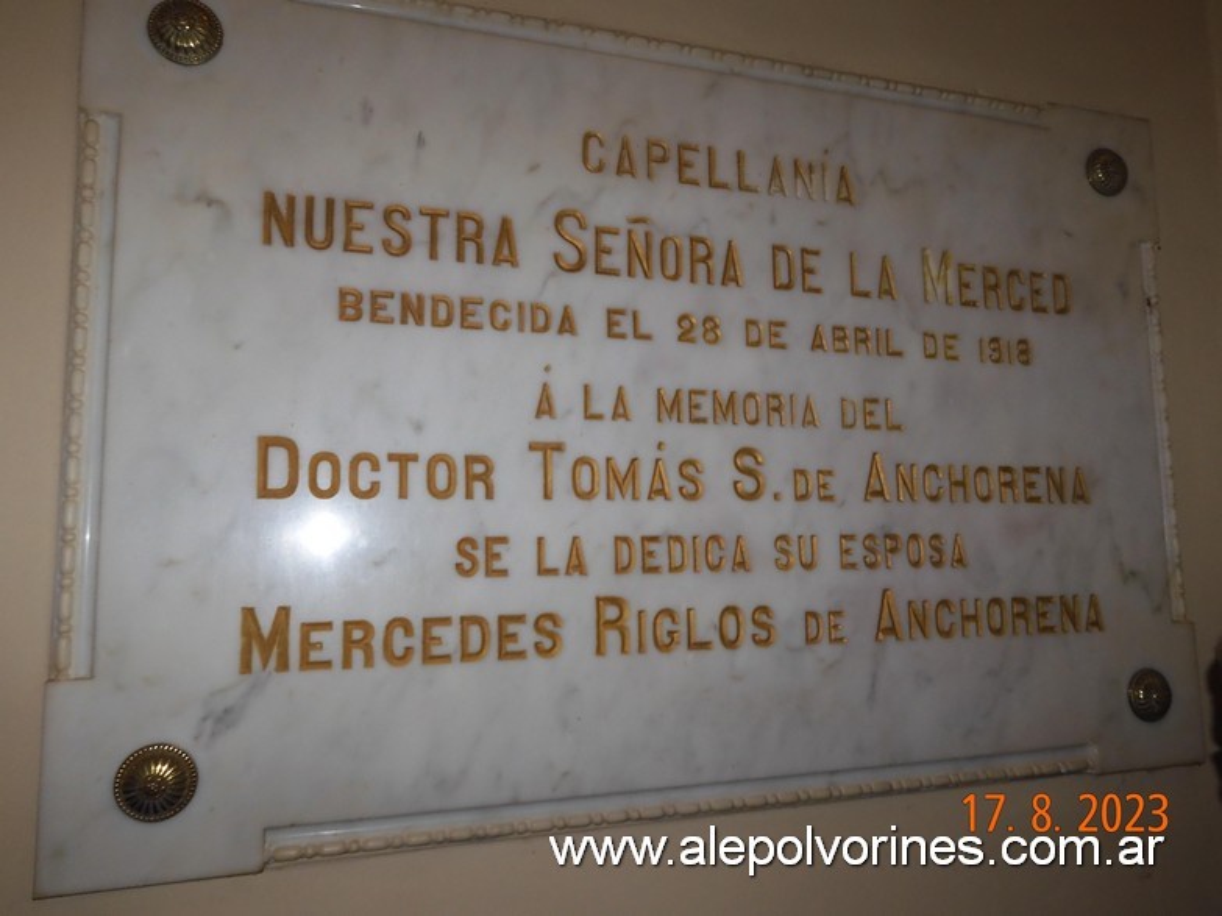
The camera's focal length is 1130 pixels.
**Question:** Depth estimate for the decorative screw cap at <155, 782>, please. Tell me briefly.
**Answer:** It's 64.0 cm away.

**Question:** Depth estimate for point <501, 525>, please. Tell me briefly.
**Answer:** It's 72.1 cm away.

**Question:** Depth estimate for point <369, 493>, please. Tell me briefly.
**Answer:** It's 69.9 cm away.

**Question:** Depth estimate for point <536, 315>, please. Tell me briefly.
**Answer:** It's 74.5 cm away.

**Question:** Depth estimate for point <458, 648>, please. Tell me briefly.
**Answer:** It's 70.3 cm away.

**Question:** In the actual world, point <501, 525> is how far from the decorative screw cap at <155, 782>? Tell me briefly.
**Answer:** 24.9 cm

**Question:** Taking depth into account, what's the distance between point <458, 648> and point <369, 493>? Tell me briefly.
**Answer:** Around 11.1 cm, point to point.

